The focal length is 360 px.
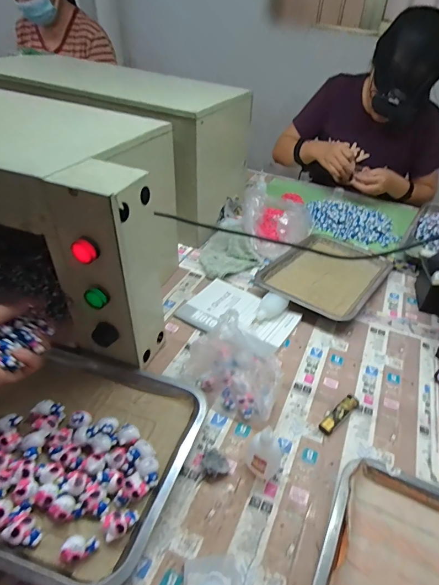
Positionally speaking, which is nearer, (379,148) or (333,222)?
(333,222)

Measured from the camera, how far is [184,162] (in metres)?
0.750

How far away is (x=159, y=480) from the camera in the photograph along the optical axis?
40.9cm

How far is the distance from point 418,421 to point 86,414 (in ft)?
1.510

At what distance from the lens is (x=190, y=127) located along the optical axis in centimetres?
70.4

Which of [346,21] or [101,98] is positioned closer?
[101,98]

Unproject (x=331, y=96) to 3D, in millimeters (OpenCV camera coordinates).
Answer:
(322, -550, 1047)

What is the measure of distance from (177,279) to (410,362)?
1.518 ft

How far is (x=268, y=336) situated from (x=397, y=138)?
79.5 cm

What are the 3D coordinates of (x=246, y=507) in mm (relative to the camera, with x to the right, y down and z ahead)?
(31, 250, 398)

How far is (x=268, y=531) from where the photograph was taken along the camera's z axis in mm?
376

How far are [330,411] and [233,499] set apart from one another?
0.186m

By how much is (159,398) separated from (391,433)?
0.333 m

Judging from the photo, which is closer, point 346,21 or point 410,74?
point 410,74

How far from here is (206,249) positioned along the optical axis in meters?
0.813

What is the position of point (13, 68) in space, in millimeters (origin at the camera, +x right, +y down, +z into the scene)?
(-489, -534, 981)

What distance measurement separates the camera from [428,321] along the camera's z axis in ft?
2.156

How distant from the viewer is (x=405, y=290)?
0.737 metres

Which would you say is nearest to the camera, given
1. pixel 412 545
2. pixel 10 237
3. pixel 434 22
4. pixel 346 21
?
pixel 412 545

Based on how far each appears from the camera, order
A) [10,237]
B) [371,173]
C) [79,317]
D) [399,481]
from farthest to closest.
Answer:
1. [371,173]
2. [10,237]
3. [79,317]
4. [399,481]

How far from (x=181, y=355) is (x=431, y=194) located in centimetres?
94.5

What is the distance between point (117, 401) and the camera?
19.85 inches

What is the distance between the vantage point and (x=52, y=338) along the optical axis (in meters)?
0.547
